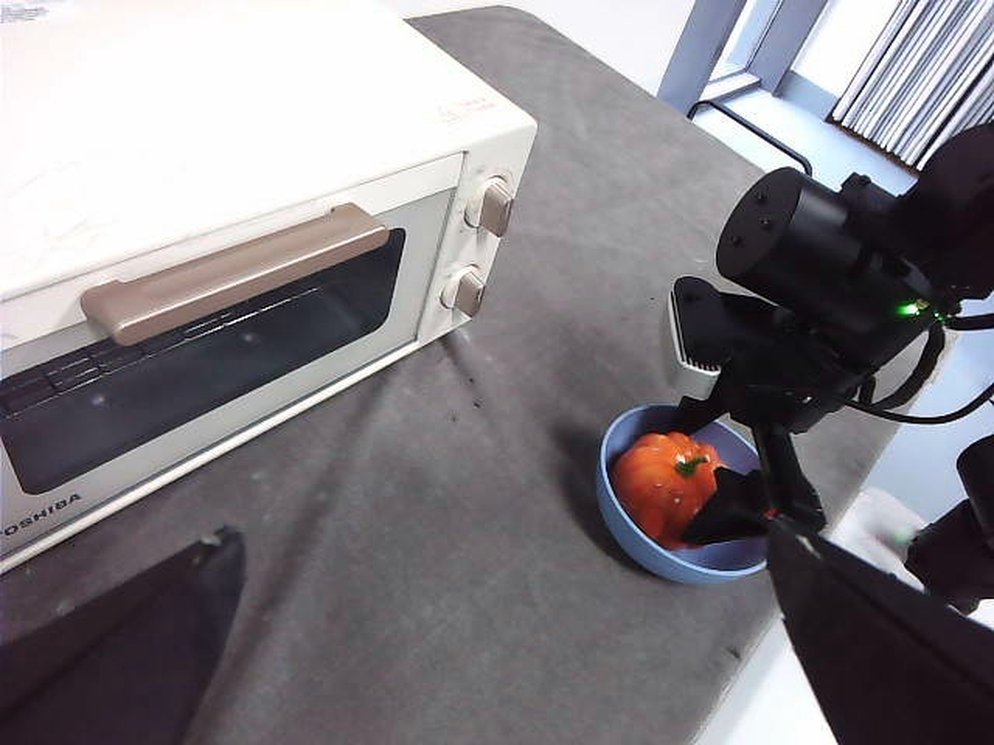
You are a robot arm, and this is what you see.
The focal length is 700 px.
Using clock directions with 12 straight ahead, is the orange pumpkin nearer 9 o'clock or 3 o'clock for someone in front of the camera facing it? 9 o'clock
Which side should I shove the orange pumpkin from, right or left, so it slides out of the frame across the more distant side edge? right
